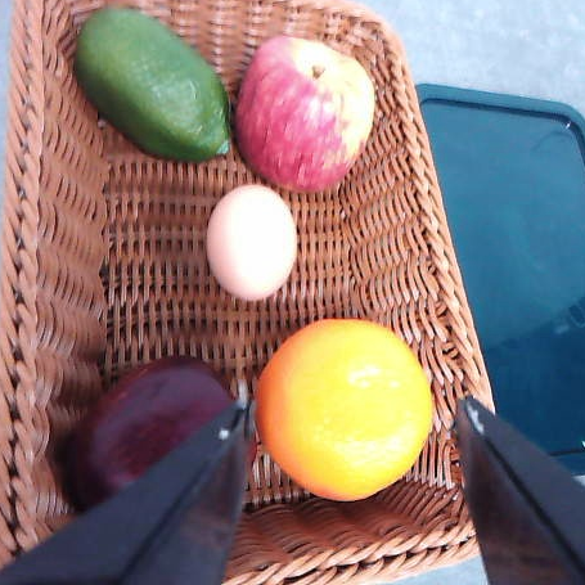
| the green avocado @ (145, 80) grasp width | 5.5 centimeters |
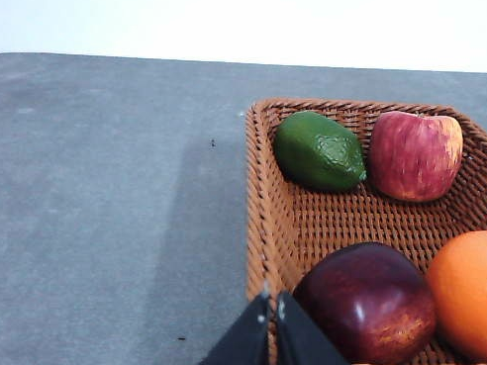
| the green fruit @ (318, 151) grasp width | 5.6 centimeters |
